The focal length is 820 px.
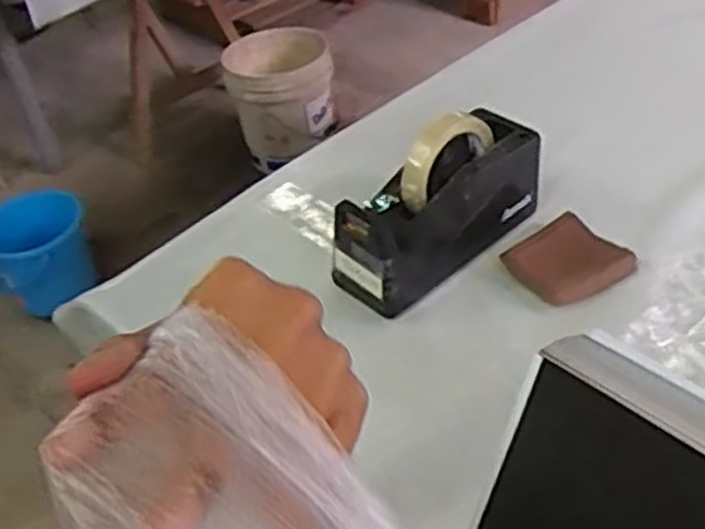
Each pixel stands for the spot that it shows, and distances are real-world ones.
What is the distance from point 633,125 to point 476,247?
0.947 ft

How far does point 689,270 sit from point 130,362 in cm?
55.4

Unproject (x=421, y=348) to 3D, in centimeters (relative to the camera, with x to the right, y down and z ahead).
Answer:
(5.6, 6.9, 67.2)

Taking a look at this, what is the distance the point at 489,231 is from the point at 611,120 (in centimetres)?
26.4

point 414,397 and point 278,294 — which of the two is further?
point 414,397

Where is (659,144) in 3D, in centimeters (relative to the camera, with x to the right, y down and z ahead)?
(33.5, -13.1, 89.1)

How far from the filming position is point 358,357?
68.6cm

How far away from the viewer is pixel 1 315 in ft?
6.880

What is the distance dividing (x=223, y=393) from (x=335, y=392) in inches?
1.79

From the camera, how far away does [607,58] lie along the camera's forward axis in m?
0.977

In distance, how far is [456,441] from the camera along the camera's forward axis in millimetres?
589

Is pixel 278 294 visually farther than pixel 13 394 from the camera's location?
No

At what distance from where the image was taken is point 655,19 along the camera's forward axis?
105.6 centimetres

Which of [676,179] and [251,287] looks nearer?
[251,287]

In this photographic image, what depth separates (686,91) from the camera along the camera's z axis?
3.106 ft

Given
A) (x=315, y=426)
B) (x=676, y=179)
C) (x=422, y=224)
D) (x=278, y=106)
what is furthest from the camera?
(x=278, y=106)

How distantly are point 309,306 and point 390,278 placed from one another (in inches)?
16.46

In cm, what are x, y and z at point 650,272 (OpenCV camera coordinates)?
(25.1, 0.7, 68.8)

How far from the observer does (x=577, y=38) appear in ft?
3.305

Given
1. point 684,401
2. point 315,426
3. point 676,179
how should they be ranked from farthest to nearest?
1. point 676,179
2. point 684,401
3. point 315,426

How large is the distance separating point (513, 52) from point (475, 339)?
1.548ft

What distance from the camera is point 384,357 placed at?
679mm

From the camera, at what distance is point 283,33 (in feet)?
8.324
